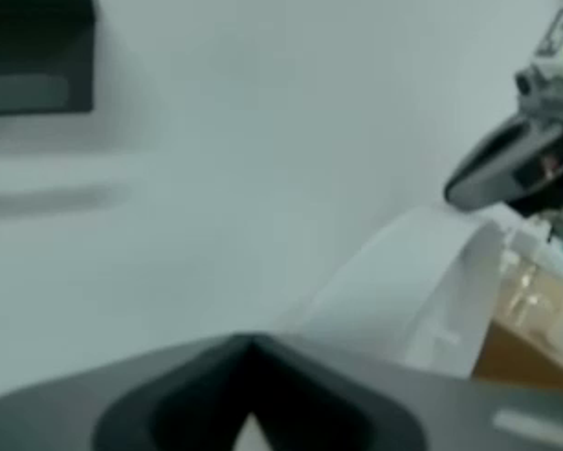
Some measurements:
From the surface at (x=54, y=281) to the surface at (x=81, y=176) it is 11.6 cm.
The z-distance from the camera to the surface at (x=54, y=281) is 22.3 cm.
In the depth comparison of the surface at (x=81, y=176) and the surface at (x=347, y=237), the closer one is the surface at (x=81, y=176).
The range from the camera to the surface at (x=153, y=319) is 30.9 cm.
When the surface at (x=21, y=32) and the surface at (x=323, y=171) are compared by distance to the camera, the closer is the surface at (x=21, y=32).
Between the surface at (x=153, y=319) and the surface at (x=323, y=171), the distance is 28.9 cm.
Seen from the camera, the surface at (x=356, y=30) lies at a depth of 30.1 cm.
Between the surface at (x=356, y=30) and the surface at (x=21, y=32), the distance is 35.9 cm.
